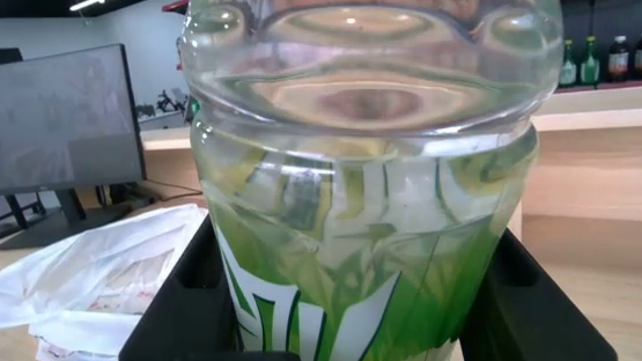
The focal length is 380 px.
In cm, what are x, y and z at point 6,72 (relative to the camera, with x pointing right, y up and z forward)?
(-68.1, 23.4, 80.9)

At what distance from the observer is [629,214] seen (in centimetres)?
52.5

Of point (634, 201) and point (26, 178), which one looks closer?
point (634, 201)

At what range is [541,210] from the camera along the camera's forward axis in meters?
0.58

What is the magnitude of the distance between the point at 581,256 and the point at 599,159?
13.9 centimetres

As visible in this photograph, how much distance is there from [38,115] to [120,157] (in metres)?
0.20

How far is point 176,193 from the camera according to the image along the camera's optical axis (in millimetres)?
980

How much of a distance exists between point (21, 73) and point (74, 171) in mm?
233

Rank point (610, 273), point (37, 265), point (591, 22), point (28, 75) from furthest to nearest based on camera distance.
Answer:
point (591, 22), point (28, 75), point (37, 265), point (610, 273)

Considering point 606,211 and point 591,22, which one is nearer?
point 606,211

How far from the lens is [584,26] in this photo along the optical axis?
5.658 feet

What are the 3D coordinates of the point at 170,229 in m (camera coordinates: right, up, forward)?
(-0.255, -0.084, 0.635)

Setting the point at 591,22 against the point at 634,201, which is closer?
the point at 634,201

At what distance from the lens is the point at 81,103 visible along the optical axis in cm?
81.0

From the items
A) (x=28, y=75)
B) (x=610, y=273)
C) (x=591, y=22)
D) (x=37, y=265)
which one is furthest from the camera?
(x=591, y=22)

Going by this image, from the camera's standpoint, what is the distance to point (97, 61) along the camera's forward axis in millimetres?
791

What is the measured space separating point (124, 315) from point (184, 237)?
17.3 centimetres

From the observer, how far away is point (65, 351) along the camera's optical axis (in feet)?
1.50

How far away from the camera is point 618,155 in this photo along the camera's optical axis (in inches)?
19.93

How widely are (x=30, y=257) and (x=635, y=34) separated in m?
2.22

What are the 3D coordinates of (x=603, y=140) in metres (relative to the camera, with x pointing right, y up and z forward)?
(0.379, 0.054, 0.507)

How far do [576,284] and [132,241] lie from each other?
0.66 m

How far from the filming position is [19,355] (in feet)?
1.62
